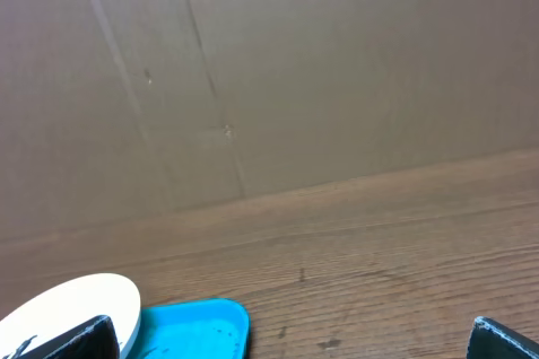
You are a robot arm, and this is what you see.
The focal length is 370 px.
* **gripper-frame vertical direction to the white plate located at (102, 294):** down
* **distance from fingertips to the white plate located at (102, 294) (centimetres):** 39.7
